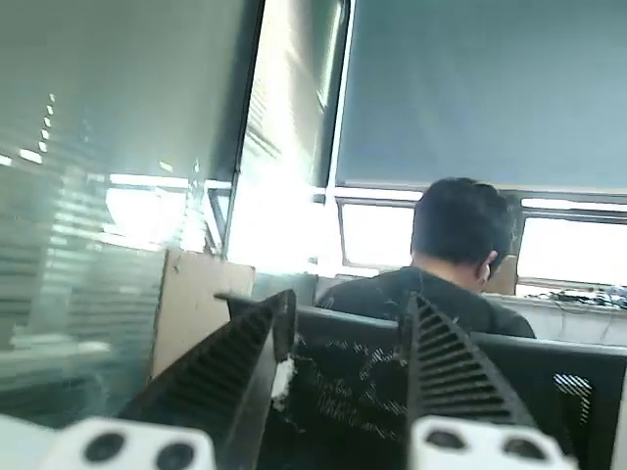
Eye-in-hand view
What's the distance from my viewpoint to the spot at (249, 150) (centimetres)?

About 171.1 centimetres.

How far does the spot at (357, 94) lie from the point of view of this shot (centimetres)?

The depth is 269.4 centimetres.

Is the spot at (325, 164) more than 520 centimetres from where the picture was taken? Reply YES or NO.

NO.

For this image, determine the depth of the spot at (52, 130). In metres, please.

I'd estimate 0.937 metres.

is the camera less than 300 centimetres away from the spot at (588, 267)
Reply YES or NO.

YES.

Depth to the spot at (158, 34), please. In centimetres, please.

122.0 centimetres from the camera.

